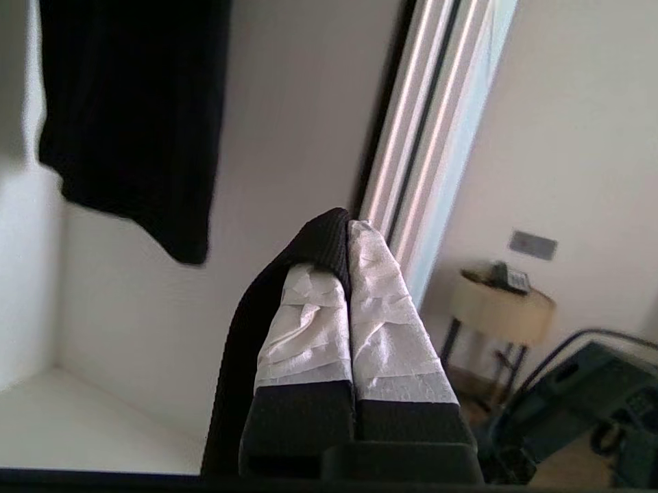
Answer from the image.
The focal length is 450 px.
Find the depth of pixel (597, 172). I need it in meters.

2.050

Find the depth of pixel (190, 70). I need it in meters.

0.312

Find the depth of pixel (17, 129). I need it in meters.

0.585

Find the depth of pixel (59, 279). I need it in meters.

0.732

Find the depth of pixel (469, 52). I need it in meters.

0.481

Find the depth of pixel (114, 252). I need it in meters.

0.689

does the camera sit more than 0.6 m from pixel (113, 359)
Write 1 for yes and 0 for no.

1

